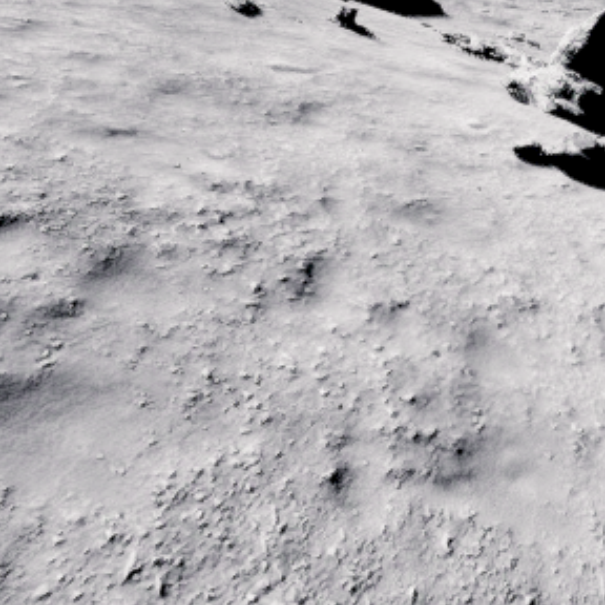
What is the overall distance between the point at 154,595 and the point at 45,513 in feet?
3.16

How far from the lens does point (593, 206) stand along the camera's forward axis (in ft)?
37.1

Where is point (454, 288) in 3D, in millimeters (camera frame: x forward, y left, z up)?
(8680, -2020, 193)

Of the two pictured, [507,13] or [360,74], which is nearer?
[360,74]

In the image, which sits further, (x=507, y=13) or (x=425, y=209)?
(x=507, y=13)

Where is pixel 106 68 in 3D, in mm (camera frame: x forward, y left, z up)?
(10121, 2747, 3440)

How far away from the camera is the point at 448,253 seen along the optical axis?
9221mm

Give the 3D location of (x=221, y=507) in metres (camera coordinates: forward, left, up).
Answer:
(5.91, 0.56, -1.57)

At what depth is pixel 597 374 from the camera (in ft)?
26.9

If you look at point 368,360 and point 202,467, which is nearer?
point 202,467

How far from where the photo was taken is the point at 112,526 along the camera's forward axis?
5.58 metres

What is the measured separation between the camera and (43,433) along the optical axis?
19.4 feet

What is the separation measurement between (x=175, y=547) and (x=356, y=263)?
396 centimetres

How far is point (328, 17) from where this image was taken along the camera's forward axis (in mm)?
16247

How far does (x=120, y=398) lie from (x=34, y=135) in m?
3.76

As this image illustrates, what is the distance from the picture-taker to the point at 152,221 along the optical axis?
25.9 feet

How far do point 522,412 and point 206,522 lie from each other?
361 centimetres

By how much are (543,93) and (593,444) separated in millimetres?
9832

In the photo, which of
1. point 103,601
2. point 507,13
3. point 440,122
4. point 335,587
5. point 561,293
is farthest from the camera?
point 507,13

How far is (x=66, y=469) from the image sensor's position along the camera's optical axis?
5.76m

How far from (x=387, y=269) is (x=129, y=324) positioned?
320 cm

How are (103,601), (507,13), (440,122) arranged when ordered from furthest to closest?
(507,13) → (440,122) → (103,601)

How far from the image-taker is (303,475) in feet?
20.6
